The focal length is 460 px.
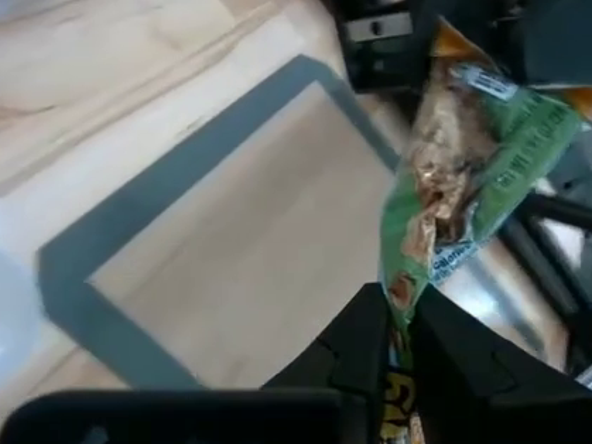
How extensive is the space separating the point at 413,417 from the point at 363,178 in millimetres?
322

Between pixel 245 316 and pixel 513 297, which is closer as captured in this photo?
pixel 245 316

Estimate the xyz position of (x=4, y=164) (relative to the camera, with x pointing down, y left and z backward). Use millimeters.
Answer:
(-29, 144, -249)

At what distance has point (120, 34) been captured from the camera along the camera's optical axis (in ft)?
1.020

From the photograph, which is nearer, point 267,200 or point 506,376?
point 506,376

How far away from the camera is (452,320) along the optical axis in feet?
0.261

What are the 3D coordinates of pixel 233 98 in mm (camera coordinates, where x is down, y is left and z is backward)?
(-91, 44, -346)

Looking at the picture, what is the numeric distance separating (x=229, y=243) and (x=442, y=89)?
21.8cm

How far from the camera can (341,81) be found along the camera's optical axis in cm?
42.3

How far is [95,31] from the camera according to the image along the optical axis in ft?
0.988

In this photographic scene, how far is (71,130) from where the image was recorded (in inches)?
10.74

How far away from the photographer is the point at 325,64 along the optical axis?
1.377ft

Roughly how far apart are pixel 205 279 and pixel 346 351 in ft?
0.749

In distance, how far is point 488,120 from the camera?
105 millimetres

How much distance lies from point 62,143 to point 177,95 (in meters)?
0.082

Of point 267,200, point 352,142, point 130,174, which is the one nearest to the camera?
point 130,174

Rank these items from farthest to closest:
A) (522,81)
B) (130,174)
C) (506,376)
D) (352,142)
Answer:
(352,142) → (130,174) → (522,81) → (506,376)

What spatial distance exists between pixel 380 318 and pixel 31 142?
242 millimetres

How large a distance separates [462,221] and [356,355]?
45 mm

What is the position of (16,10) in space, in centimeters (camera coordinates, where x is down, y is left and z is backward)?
(-11.8, 15.5, -27.9)

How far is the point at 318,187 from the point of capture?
36.6cm

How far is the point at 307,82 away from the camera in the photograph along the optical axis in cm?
39.7

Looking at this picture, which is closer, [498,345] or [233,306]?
[498,345]
